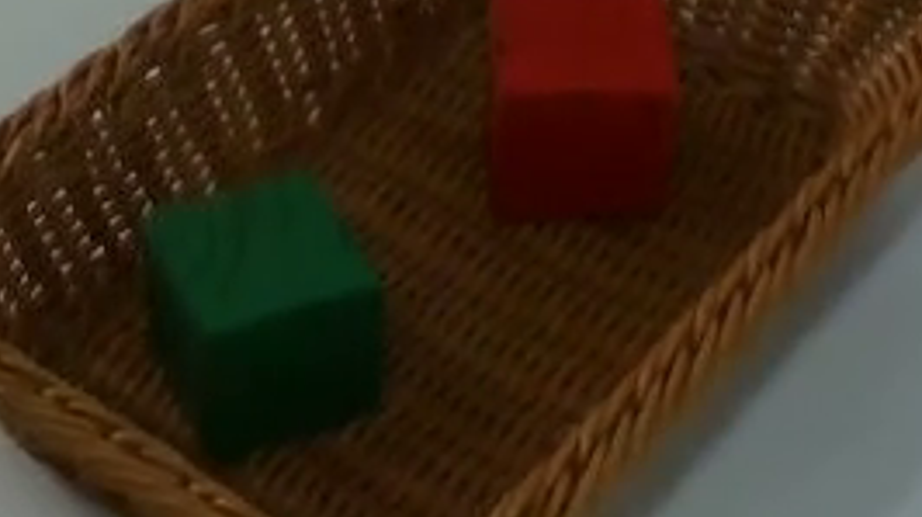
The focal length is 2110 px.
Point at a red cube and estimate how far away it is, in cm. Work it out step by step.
Location: (584, 123)
Endpoints: (493, 98), (677, 98)
Span in pixels = 677 - 493 = 184 px
True span ~ 5.0 cm
Depth = focal length * true span / span in pixels = 2110 * 5.0 / 184 = 57.3 cm
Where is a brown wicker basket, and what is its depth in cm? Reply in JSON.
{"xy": [545, 348], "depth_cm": 58.3}
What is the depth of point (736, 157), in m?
0.631
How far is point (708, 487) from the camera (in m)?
0.562
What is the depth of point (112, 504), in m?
0.557
